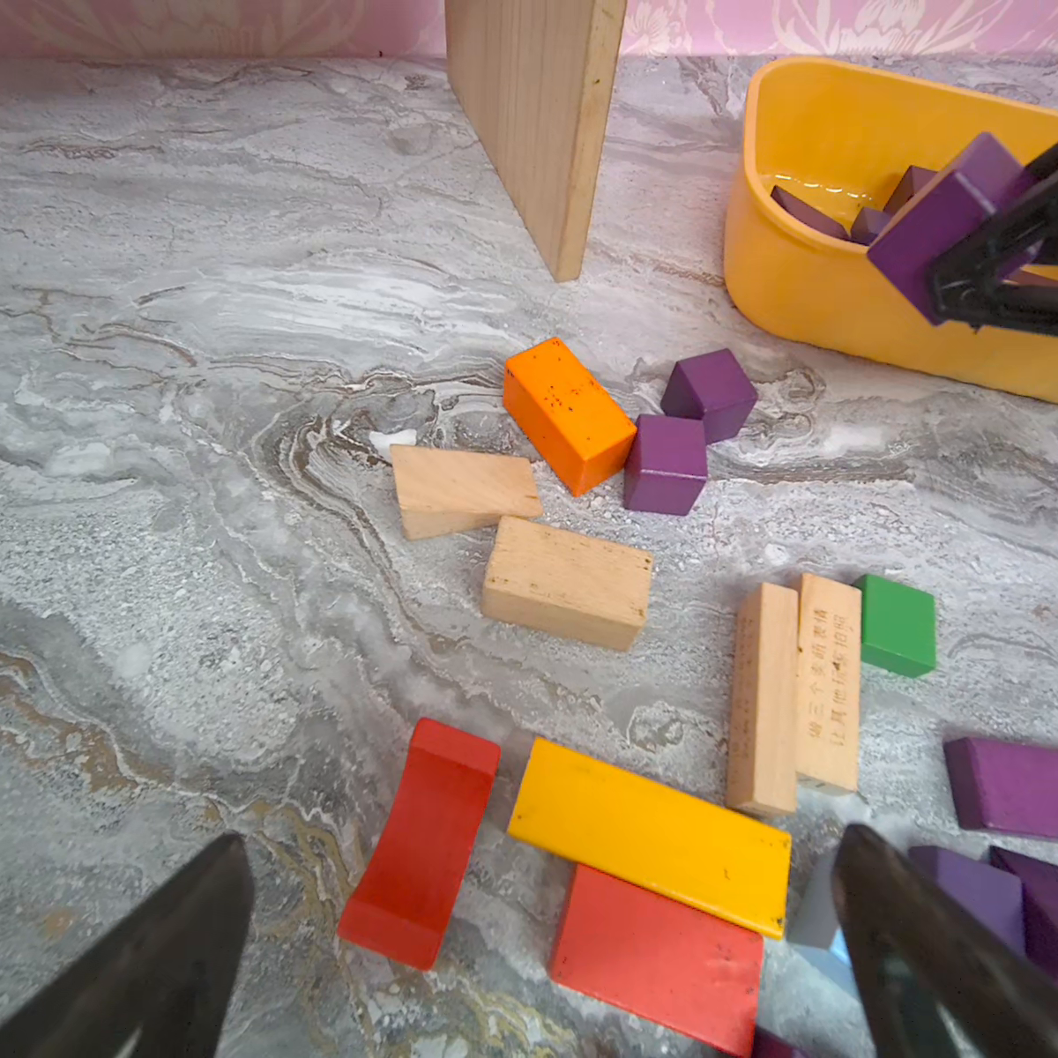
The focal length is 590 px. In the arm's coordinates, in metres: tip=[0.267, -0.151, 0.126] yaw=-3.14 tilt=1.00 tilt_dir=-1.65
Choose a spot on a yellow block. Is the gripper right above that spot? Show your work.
Yellow block: pixel (651, 834)
Where the gripper would land: (500, 874)
Error right in the image ≈ 0.048 m
Error up in the image ≈ 0.010 m
Image right, in the arm's axes = (cos(yaw), sin(yaw)) = (cos(-3.14), sin(-3.14)) = (-1.000, -0.002)
Image up, in the arm's axes = (-sin(yaw), cos(yaw)) = (0.002, -1.000)
Move = error right · image right + error up · image up = 0.048 · (-1.000, -0.002) + 0.010 · (0.002, -1.000) = (-0.048, -0.010) m
New position = tip + move = (0.267, -0.151) + (-0.048, -0.010) = (0.219, -0.161) m
Length of the move = √((-0.048)² + (-0.010)²) = 0.049 m
Lined up (within 0.02 m)? 0.049 ≥ 0.02, so no
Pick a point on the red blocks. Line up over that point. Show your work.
Red blocks: pixel (659, 952)
Where the gripper would land: (500, 874)
Error right in the image ≈ 0.048 m
Error up in the image ≈ -0.020 m
Image right, in the arm's axes = (cos(yaw), sin(yaw)) = (cos(-3.14), sin(-3.14)) = (-1.000, -0.002)
Image up, in the arm's axes = (-sin(yaw), cos(yaw)) = (0.002, -1.000)
Move = error right · image right + error up · image up = 0.048 · (-1.000, -0.002) + (-0.020) · (0.002, -1.000) = (-0.048, 0.020) m
New position = tip + move = (0.267, -0.151) + (-0.048, 0.020) = (0.219, -0.131) m
Length of the move = √((-0.048)² + 0.020²) = 0.052 m
Lined up already (within 0.02 m)? 0.052 ≥ 0.02, so no
